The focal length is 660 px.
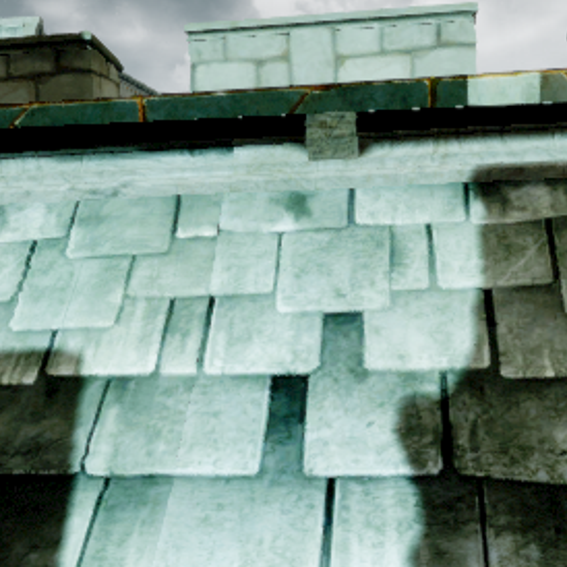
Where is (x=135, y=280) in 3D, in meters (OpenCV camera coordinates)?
(-0.61, -0.01, 2.84)

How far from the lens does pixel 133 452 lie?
234 cm

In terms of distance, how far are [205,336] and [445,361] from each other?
932 millimetres

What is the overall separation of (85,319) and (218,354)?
0.59 meters

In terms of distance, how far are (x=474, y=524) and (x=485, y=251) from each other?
1.11 m

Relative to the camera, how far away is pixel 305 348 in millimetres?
2495

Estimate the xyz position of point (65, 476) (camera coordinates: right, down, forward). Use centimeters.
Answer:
(-76, 68, 234)

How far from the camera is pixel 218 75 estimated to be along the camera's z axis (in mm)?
6115

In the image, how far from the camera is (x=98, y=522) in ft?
7.18

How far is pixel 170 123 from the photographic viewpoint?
3137 millimetres

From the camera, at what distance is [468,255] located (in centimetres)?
261

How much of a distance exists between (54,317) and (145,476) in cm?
85

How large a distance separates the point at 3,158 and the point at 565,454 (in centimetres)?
289

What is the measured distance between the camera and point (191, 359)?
8.41ft

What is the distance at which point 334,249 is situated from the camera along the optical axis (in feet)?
9.00

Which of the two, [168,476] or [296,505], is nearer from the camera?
[296,505]

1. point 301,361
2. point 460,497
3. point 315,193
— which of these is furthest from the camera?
point 315,193

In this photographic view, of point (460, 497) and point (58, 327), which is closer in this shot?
point (460, 497)

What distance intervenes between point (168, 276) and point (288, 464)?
101 centimetres

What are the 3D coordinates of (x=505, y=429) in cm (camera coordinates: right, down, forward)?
(75, 49, 215)

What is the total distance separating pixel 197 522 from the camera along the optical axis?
2130 mm

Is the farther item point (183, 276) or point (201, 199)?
point (201, 199)

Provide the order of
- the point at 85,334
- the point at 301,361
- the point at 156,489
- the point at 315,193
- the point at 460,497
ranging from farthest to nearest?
the point at 315,193, the point at 85,334, the point at 301,361, the point at 156,489, the point at 460,497
